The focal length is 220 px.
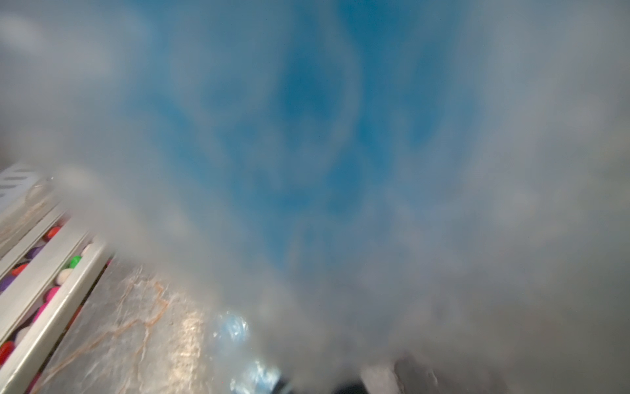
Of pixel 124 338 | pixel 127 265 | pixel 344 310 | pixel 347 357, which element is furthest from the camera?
pixel 127 265

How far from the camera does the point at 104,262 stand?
0.150 m

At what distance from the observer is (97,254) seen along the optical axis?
0.506 feet

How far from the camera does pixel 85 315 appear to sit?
125 mm

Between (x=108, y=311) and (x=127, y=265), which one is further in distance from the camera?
(x=127, y=265)

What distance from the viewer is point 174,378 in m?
0.108

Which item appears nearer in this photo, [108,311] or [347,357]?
[347,357]

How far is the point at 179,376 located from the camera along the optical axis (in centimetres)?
10.9

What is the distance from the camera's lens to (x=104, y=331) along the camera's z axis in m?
0.120

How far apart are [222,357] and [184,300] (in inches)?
1.62

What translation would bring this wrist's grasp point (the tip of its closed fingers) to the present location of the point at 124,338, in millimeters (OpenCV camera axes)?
(-104, 23, 23)

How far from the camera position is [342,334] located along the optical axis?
0.074 meters

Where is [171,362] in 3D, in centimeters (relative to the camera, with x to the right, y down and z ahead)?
(-7.4, 8.1, 11.2)

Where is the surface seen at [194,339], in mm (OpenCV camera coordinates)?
(-67, 75, 120)

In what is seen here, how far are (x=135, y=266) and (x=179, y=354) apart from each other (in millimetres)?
68

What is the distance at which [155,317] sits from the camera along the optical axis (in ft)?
0.416

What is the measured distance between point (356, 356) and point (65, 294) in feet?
0.589

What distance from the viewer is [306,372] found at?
0.080 metres

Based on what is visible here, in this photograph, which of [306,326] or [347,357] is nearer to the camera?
[347,357]

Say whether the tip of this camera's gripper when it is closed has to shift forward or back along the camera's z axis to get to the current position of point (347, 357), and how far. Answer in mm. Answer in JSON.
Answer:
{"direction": "back", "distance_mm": 30}

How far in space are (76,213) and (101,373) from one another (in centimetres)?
13.5

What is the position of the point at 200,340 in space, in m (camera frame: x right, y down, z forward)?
(-0.063, 0.075, 0.120)

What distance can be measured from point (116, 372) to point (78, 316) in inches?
1.72

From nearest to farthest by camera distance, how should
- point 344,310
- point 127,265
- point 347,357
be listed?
point 347,357, point 344,310, point 127,265

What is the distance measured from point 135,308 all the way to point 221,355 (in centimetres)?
6.0

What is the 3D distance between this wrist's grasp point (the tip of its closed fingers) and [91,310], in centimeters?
13.5
